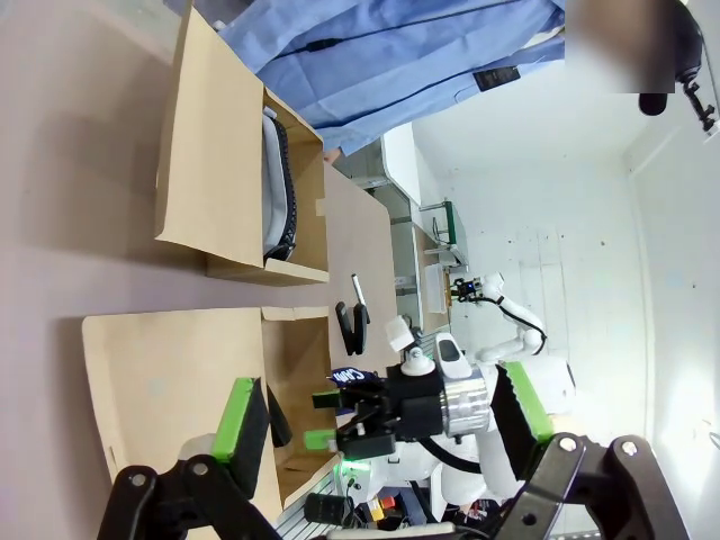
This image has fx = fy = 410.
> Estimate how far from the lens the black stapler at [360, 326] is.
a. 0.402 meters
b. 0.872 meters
b.
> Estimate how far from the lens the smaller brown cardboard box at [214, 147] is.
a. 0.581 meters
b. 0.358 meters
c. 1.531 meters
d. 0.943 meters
b.
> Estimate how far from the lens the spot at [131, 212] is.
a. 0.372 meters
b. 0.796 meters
a.
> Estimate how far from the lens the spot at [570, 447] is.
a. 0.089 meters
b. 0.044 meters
a.
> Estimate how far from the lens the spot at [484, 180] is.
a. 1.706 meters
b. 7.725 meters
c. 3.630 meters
c.
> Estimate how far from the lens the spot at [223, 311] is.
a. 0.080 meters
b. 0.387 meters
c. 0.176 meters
b.
